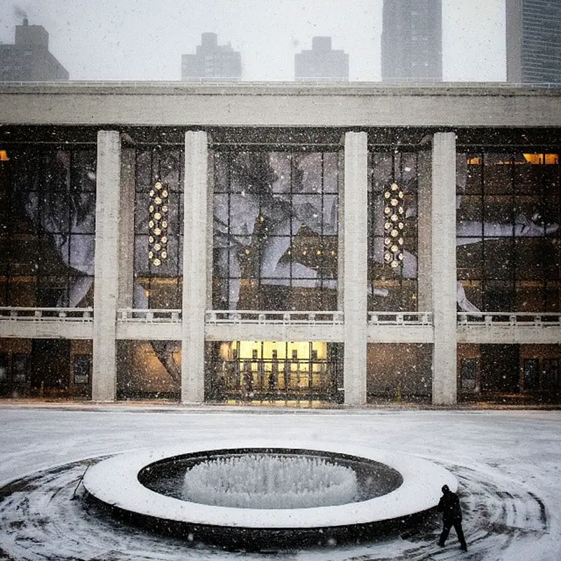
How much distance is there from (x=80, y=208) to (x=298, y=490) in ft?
100

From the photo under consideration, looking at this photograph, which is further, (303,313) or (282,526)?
(303,313)

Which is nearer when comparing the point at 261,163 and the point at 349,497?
the point at 349,497

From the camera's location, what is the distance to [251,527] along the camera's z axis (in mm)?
12219

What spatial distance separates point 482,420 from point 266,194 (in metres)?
20.0

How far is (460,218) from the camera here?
41.5 metres

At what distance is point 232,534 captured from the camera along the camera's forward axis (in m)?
12.4

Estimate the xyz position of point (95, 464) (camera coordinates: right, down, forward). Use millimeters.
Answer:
(-5337, 5317, 18062)

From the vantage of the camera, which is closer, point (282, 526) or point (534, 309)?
point (282, 526)

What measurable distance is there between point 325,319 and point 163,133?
15667 mm

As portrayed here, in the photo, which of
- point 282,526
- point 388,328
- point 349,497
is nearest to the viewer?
point 282,526

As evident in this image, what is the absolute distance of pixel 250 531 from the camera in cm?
1228

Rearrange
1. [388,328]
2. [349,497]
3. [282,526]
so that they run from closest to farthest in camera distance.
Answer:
[282,526] → [349,497] → [388,328]

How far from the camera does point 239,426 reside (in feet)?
90.5

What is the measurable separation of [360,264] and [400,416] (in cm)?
913

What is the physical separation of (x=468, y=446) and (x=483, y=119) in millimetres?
21073

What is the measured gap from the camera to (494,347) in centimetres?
4256

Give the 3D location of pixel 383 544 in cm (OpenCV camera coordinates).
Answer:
(208, 530, 1256)

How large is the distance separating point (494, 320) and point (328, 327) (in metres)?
12.7

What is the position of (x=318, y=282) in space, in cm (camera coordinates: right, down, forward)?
(249, 16, 4147)

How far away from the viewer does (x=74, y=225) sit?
41.5m

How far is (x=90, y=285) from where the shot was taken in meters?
41.1

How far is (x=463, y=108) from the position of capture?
36.6 m
